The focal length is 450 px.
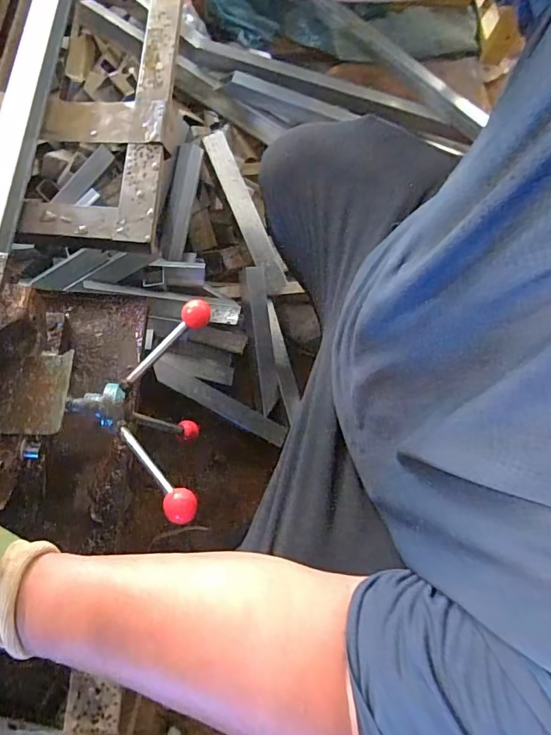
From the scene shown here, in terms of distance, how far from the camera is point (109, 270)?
2.572 ft

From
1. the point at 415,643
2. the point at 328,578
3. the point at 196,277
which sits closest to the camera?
the point at 415,643

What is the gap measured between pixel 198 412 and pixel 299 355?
24.3 centimetres

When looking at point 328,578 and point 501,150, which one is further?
point 328,578

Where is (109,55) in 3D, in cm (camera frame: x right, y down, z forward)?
(-43.2, -79.5, 103.8)

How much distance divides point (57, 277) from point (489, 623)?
2.507 ft

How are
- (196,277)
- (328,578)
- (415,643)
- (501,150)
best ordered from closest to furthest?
(501,150), (415,643), (328,578), (196,277)

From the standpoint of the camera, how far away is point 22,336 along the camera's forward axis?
48.6 cm

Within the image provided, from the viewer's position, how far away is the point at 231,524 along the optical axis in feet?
2.835

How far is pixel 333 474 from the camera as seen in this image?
47.3 centimetres

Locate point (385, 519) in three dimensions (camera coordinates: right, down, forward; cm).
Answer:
(8.3, 12.6, 41.5)

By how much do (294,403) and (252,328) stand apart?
0.177 m

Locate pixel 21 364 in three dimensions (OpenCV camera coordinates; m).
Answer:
(-0.296, -0.004, 0.468)

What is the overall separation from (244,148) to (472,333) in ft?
2.883

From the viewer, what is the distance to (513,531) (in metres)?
0.272

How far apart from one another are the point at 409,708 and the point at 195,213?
883 mm

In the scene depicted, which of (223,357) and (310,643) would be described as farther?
(223,357)

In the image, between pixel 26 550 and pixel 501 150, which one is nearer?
pixel 501 150

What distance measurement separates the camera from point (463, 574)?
0.296 m

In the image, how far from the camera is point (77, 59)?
1.019m

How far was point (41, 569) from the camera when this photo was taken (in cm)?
30.2

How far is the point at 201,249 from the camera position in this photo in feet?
3.237

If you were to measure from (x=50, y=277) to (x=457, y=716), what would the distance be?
77.9cm
